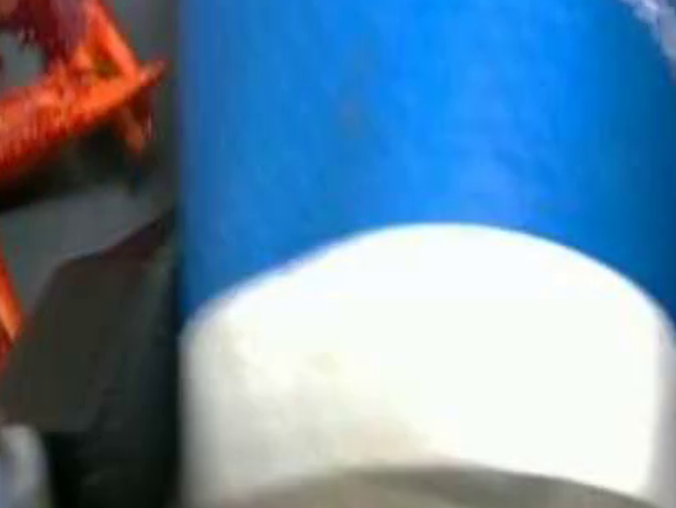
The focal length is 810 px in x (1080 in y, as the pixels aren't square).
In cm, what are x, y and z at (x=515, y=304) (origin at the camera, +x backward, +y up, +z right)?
(-8.1, -0.4, 1.8)

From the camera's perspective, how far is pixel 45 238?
5.46 inches

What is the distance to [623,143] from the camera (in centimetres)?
8.8

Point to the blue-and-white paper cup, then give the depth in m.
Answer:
(431, 25), 0.084 m

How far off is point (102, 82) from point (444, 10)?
0.069m

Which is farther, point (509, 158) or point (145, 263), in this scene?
point (145, 263)

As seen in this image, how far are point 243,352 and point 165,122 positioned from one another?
0.067 meters

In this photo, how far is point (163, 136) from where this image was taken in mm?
145

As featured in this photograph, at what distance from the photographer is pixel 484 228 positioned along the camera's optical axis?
81 millimetres

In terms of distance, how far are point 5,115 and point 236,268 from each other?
5.6cm

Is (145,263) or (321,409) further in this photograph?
(145,263)

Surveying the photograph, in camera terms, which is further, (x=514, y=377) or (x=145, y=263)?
(x=145, y=263)

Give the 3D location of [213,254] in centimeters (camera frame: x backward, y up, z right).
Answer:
(-9.4, 0.0, -1.4)

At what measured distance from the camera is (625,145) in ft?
0.290

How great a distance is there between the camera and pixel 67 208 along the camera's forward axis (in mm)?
140

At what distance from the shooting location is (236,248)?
0.091 meters

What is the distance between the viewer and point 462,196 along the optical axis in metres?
0.082

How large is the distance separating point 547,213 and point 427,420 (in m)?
0.021
